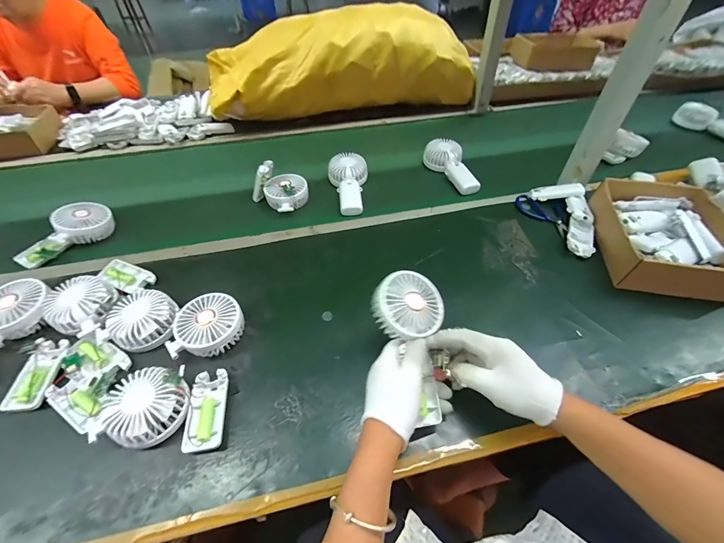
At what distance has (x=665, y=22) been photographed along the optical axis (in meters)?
0.43

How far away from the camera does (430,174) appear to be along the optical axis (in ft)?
2.45

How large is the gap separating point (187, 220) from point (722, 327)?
0.96 metres

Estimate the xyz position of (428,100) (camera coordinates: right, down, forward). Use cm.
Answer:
(19.2, -49.7, 94.4)

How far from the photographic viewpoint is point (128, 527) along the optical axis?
1.109 ft

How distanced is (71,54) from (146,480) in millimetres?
1309

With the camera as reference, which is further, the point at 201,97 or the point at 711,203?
the point at 201,97

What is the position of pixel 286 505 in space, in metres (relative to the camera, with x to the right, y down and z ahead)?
(-0.083, 0.256, 0.356)

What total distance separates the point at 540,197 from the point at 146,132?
0.97 m

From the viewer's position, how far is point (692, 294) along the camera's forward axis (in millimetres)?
511

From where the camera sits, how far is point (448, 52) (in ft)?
2.81

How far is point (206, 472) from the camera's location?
372mm

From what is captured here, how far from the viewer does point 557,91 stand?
977 mm

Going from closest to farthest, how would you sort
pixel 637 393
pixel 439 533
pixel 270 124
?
pixel 637 393 < pixel 439 533 < pixel 270 124

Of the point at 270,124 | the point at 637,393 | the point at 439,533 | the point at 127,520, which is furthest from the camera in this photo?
the point at 270,124

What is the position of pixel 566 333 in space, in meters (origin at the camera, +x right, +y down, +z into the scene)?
(0.299, 0.090, 0.477)

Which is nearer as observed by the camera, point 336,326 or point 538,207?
point 336,326

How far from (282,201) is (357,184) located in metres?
0.16

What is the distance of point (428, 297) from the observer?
1.409 feet

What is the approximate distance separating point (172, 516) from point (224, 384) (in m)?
0.14

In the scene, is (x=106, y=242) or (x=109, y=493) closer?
(x=109, y=493)

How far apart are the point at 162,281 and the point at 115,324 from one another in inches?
4.28

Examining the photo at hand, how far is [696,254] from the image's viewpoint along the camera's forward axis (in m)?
0.52
